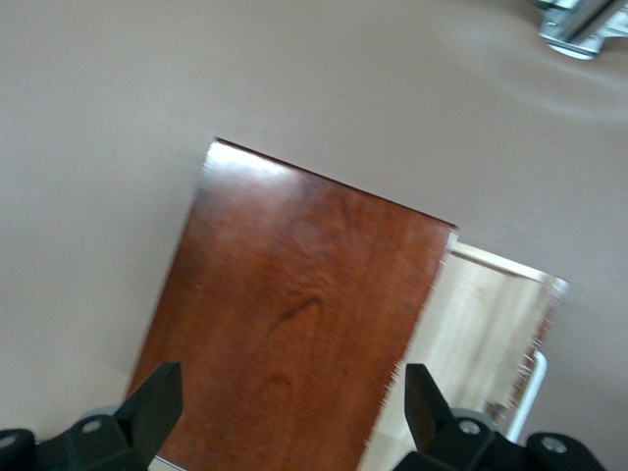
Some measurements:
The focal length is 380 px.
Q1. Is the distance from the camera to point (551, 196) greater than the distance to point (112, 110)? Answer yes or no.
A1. no

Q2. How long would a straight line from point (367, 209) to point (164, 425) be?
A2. 274 mm

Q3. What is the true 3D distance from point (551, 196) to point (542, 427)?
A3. 334 mm

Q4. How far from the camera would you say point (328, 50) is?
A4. 584 mm

